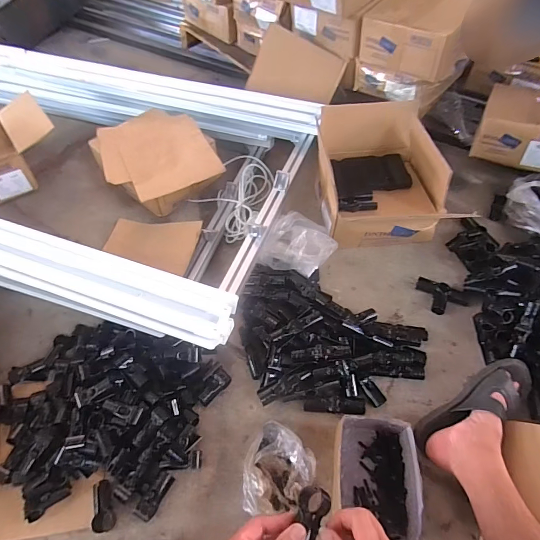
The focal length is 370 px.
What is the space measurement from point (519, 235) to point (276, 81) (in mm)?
977

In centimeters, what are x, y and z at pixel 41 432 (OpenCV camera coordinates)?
(-45.3, 32.2, 72.5)

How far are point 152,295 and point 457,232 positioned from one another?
2.901 feet

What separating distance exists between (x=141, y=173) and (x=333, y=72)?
80.2 cm

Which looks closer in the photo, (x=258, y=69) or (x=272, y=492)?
(x=272, y=492)

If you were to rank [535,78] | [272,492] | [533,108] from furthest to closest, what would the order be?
[535,78] > [533,108] > [272,492]

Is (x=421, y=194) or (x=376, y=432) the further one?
(x=421, y=194)

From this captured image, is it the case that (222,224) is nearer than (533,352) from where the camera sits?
No

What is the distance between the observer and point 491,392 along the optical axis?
0.73 meters

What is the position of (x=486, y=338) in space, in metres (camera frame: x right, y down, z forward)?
(0.504, 0.159, 0.849)

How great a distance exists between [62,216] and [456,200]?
4.308 ft

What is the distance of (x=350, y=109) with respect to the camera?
1147mm

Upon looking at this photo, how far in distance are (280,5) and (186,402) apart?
140.2cm

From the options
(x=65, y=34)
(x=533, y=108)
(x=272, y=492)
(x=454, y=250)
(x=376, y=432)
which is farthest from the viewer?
(x=65, y=34)

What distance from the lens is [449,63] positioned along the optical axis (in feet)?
3.89

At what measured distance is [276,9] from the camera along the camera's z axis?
1.37 meters

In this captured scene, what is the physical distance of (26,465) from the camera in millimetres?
711

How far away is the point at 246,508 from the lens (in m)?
0.68

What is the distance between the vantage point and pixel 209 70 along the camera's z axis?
5.871 feet

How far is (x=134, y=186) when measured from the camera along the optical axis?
105.7 cm

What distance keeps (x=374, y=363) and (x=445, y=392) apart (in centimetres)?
17.2

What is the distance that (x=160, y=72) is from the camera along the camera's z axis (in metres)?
1.88

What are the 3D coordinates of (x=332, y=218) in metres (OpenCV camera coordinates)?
(0.174, -0.141, 1.009)
